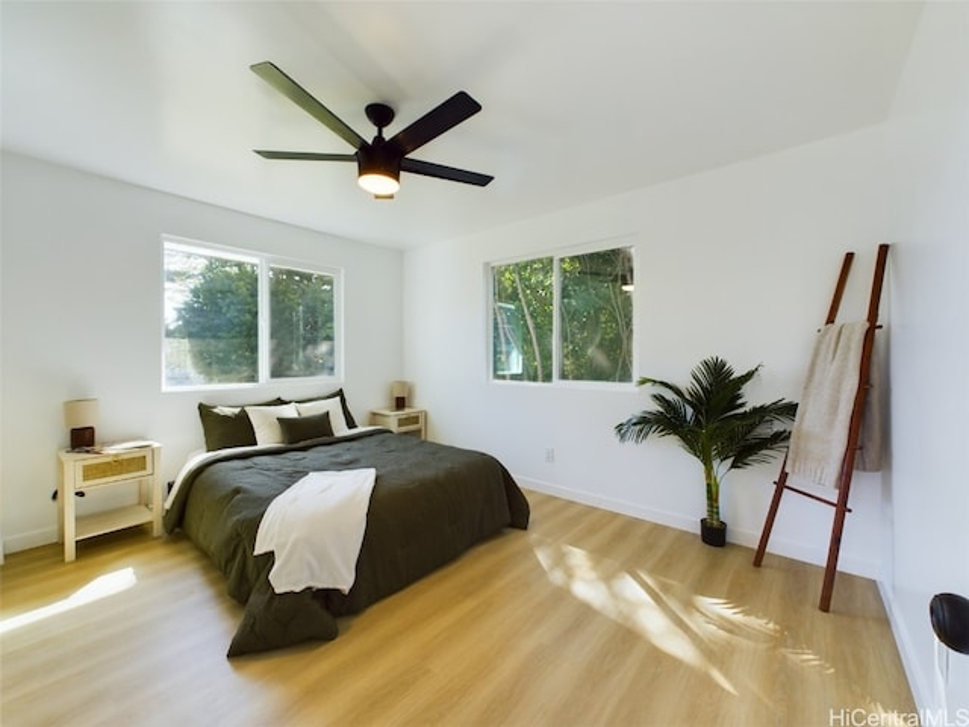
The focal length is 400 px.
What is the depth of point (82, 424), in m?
2.635
